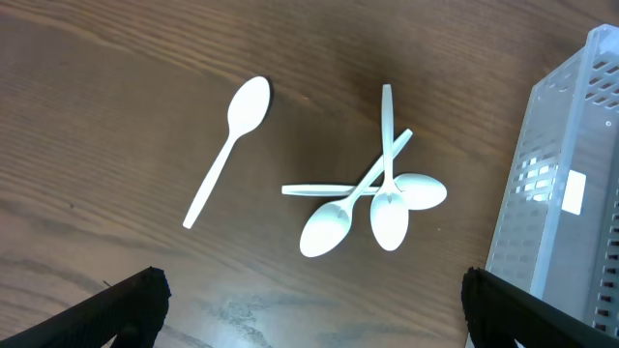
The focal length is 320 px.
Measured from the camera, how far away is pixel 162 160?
1.052 feet

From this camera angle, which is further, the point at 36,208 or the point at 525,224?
the point at 36,208

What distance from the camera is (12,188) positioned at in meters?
0.31

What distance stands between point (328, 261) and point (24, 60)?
1.276 feet

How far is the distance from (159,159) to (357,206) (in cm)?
20.8

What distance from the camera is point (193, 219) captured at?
1.019 ft

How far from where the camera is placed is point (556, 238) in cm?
31.7

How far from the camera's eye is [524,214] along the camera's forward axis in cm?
27.8

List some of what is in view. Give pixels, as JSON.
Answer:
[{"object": "clear container", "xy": [571, 184]}]

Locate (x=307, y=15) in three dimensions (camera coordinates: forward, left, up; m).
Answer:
(0.358, 0.005, 0.181)

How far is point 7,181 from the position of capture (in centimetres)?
31.1

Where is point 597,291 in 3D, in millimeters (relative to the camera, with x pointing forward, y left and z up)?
(305, -280, -115)

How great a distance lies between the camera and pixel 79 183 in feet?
1.03

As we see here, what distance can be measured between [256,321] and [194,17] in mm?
331

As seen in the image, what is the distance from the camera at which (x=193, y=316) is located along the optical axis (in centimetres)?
29.4

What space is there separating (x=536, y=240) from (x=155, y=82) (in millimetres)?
387

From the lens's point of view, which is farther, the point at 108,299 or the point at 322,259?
the point at 322,259

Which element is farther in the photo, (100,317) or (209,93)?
(209,93)
